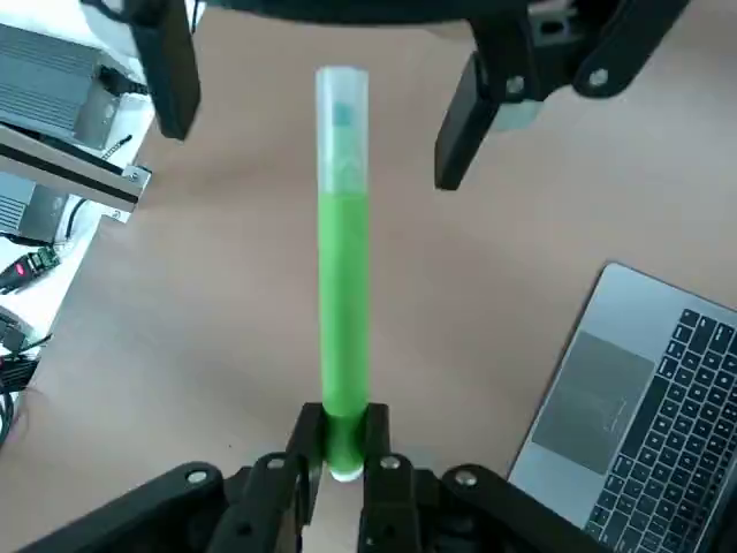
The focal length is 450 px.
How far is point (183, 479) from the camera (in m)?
0.100
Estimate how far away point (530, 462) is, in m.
0.496
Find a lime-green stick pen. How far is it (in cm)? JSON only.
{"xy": [341, 85], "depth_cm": 12.0}
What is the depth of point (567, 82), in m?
0.115
